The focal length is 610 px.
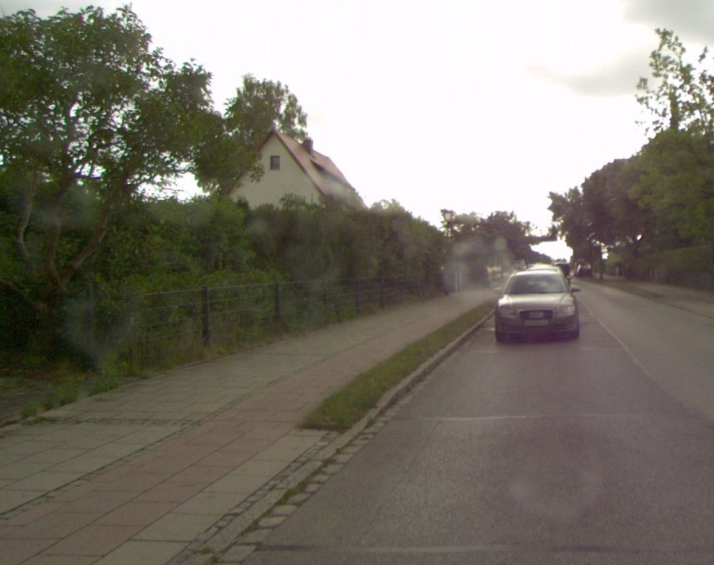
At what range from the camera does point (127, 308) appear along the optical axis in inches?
416

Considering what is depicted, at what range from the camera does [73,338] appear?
9.34 m

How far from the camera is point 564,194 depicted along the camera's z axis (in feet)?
212

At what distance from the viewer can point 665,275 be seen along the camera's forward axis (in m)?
38.3

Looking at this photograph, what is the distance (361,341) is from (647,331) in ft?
22.1

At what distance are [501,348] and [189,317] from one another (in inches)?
220

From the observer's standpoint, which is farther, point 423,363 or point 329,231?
point 329,231

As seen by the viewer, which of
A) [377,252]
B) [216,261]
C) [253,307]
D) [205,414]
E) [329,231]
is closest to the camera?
[205,414]

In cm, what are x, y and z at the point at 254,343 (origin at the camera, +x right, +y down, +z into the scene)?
(-158, 106, 1171)

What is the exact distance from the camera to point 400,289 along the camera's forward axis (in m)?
22.4

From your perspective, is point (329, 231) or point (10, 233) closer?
point (10, 233)

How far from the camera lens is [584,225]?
53.0 m

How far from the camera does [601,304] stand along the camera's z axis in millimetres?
22531

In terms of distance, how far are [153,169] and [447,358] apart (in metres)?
5.24

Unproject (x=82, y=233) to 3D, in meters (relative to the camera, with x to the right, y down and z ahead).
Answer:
(-3.95, -0.76, 11.03)

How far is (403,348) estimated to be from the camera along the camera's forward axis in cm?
1189

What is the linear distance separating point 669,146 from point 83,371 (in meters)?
24.8

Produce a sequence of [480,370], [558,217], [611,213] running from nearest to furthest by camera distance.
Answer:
[480,370] → [611,213] → [558,217]

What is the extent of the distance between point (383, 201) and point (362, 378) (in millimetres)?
16554

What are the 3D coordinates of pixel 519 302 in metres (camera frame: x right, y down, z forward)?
(3.34, 0.42, 11.95)

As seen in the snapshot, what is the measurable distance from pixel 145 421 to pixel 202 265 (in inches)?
256

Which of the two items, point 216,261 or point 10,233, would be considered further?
point 216,261

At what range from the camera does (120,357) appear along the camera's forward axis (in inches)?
370
